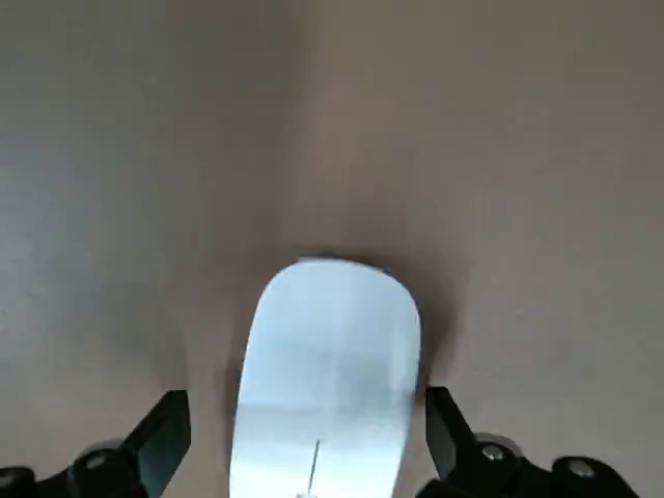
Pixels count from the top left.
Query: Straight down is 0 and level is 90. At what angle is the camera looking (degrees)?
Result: 8
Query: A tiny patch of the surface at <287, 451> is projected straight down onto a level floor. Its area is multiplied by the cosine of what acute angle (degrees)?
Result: 3
